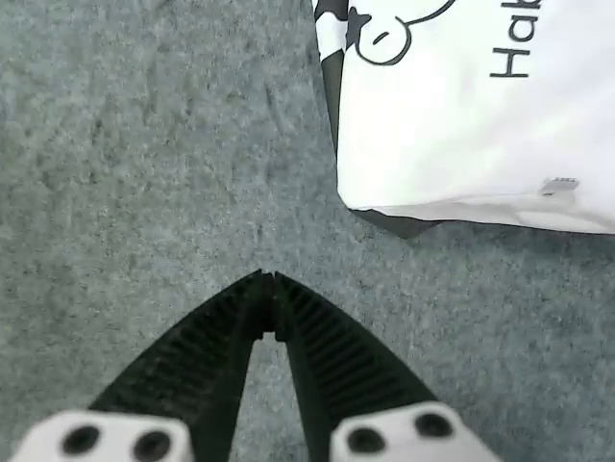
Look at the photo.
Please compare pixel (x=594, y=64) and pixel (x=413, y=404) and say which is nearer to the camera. pixel (x=413, y=404)
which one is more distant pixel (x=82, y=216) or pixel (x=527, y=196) pixel (x=82, y=216)
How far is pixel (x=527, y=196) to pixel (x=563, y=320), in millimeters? about 90 mm
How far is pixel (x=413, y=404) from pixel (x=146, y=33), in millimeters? about 246 mm
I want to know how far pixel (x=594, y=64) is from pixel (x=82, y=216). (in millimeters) about 286 mm
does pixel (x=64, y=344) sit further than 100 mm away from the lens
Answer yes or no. yes
